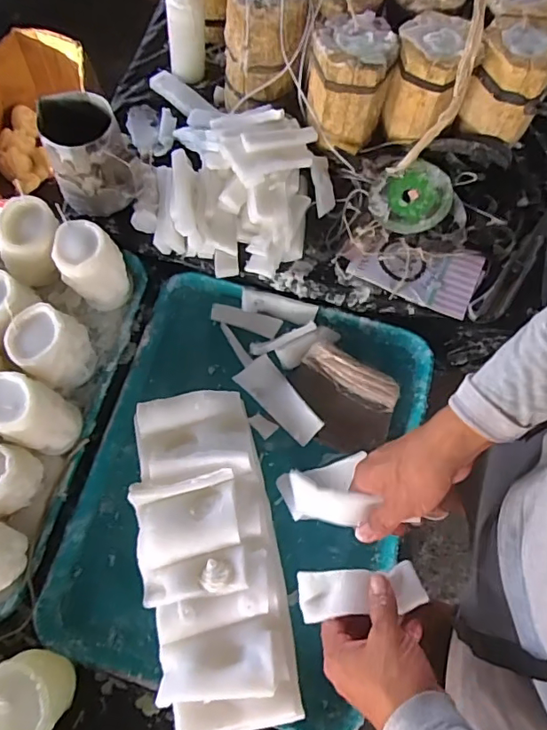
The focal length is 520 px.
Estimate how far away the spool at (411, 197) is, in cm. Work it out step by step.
Edges: (374, 218), (451, 181)
Real span ≈ 10.2 cm
Span in the image = sqrt((451 - 374)^2 + (218 - 181)^2) = 85 px
Distance = focal length * real span / span in the image = 520 * 10.2 / 85 = 62.4 cm
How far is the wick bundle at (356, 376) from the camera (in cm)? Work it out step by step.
Edges: (308, 350), (397, 401)
Real span ≈ 12.1 cm
Span in the image = sqrt((397 - 308)^2 + (401 - 350)^2) = 103 px
Distance = focal length * real span / span in the image = 520 * 12.1 / 103 = 61.1 cm
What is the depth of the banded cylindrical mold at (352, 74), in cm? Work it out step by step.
Edges: (370, 10), (336, 148)
Real span ≈ 16.7 cm
Span in the image = sqrt((370 - 336)^2 + (148 - 10)^2) = 142 px
Distance = focal length * real span / span in the image = 520 * 16.7 / 142 = 61.2 cm
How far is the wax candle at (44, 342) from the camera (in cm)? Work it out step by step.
Edges: (9, 323), (95, 369)
Real span ≈ 10.9 cm
Span in the image = sqrt((95 - 9)^2 + (369 - 323)^2) = 98 px
Distance = focal length * real span / span in the image = 520 * 10.9 / 98 = 57.8 cm
